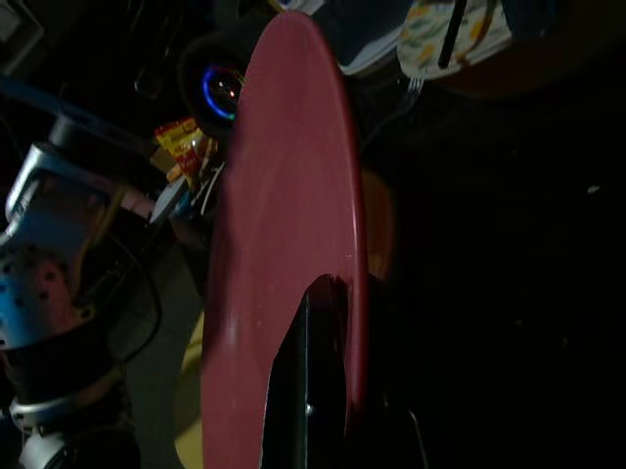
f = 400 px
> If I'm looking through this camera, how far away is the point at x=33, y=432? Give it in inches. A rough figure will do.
10 inches or so.
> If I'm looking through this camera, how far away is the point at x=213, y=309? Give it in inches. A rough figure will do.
10 inches or so.
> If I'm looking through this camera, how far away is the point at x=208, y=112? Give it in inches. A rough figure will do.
19 inches or so.
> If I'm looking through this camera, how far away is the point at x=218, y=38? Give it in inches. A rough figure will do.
17 inches or so.
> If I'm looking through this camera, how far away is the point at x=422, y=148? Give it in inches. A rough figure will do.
10 inches or so.
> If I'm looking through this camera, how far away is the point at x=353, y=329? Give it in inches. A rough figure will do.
3 inches or so.
